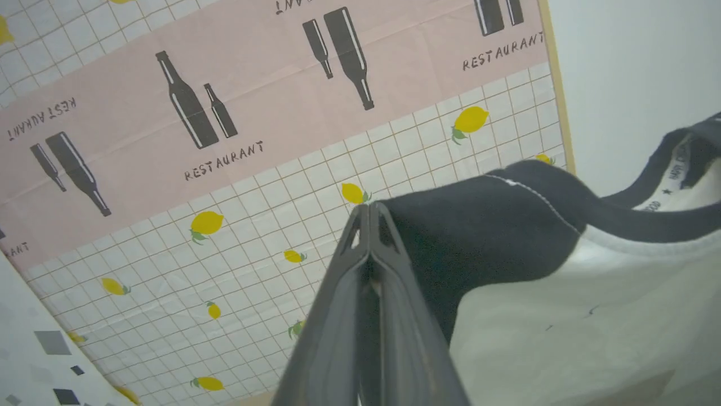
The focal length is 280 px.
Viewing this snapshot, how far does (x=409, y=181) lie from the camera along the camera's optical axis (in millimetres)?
600

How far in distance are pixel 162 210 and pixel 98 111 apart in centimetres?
22.4

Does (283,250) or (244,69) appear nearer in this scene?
(244,69)

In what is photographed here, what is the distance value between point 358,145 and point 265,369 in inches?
24.92

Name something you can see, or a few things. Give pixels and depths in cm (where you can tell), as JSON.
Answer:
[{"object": "garment", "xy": [592, 316]}, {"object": "patterned sheet", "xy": [225, 112], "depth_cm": 53.7}]

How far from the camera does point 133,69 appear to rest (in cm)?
50.3

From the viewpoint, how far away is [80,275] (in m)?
0.611

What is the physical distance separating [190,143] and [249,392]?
67.3cm

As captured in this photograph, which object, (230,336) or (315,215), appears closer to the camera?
(315,215)

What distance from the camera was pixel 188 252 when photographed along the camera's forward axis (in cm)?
61.3

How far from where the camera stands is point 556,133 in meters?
0.590

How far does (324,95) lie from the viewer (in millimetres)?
541

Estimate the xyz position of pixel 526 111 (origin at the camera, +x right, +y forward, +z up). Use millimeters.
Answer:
(354, 573, 173)

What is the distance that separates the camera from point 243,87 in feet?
1.728

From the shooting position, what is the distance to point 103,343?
66.8 cm

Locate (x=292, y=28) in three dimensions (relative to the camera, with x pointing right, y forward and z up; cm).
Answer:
(-12.1, 50.4, 30.4)

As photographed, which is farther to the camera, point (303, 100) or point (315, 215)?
point (315, 215)

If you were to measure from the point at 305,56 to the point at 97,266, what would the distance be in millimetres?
657
